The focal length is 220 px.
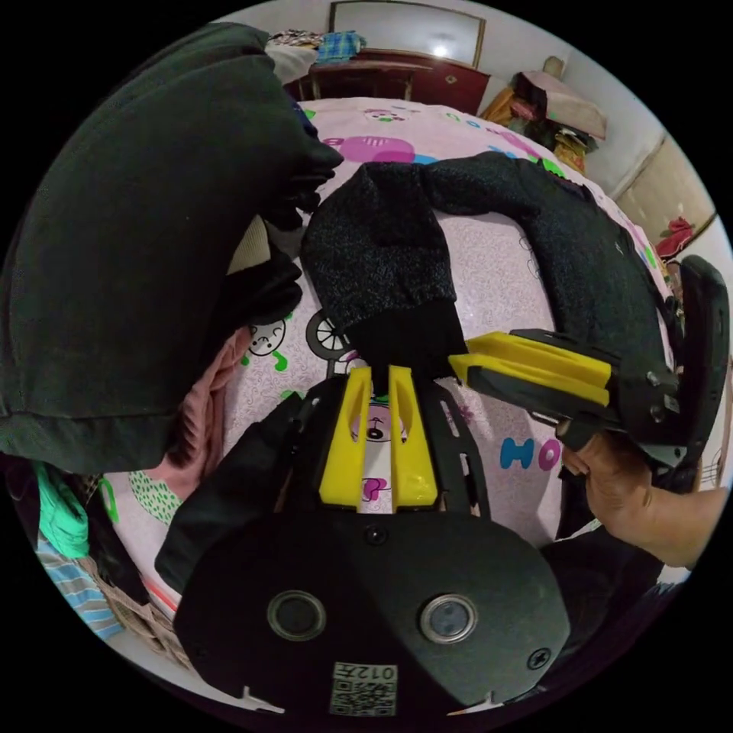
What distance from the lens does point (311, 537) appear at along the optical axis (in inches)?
1.81
